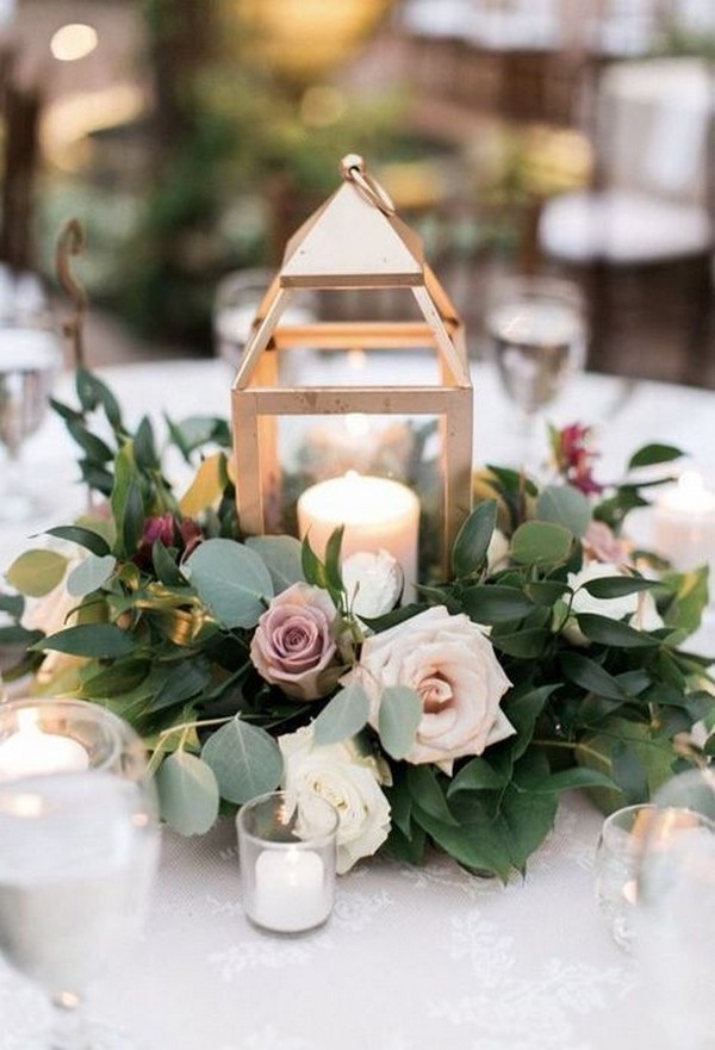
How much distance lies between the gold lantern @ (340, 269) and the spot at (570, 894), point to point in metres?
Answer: Approx. 0.38 m.
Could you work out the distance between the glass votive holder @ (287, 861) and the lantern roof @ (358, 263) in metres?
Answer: Approx. 0.36 m.
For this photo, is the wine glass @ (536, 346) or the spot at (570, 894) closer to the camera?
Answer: The spot at (570, 894).
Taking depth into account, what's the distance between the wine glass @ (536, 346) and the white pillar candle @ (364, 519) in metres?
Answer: Approx. 0.45 m.
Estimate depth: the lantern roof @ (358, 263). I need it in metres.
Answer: Approx. 1.32 m.
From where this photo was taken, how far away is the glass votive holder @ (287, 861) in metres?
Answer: Approx. 1.18 m.
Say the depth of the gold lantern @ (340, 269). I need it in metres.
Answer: Approx. 1.32 m.
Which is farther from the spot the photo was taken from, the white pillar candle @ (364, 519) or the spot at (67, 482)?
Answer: The spot at (67, 482).
